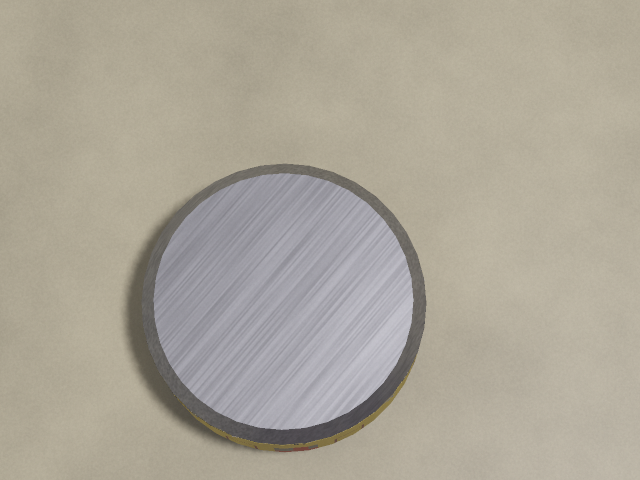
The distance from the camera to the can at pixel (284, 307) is 52.0 cm.
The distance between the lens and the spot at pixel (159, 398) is 55.0 cm.
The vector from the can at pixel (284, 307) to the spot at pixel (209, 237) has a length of 3.1 cm.
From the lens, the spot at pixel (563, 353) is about 55.1 cm away.
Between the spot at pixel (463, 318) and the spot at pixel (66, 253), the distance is 12.8 cm.
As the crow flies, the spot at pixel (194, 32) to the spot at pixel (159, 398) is 12.0 cm.
